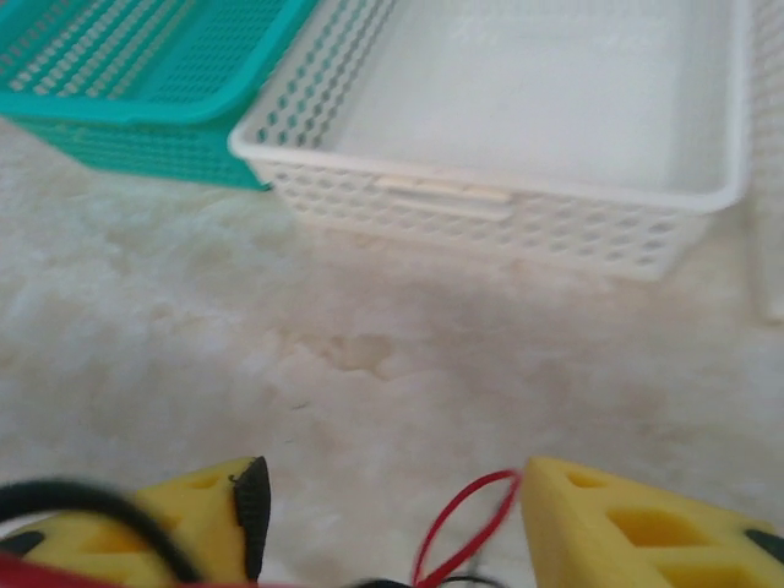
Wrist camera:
Query: How far from the tips of my gripper is the white basket at pixel (527, 110)? Round it.
Result: 32 cm
